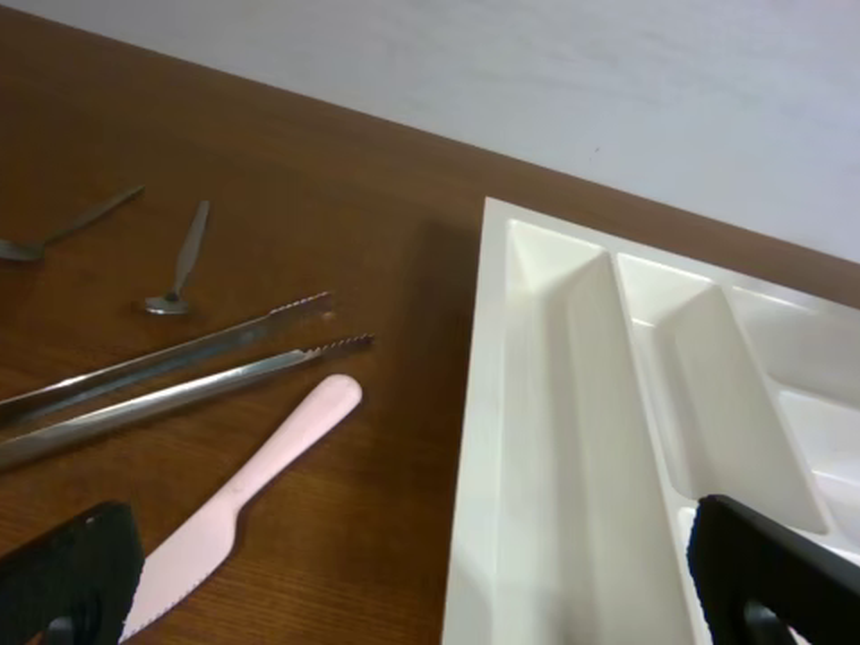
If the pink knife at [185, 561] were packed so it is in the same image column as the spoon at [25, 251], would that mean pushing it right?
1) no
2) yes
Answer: 1
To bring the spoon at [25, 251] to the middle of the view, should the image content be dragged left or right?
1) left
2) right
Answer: 2
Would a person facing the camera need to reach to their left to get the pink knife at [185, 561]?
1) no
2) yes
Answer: 1
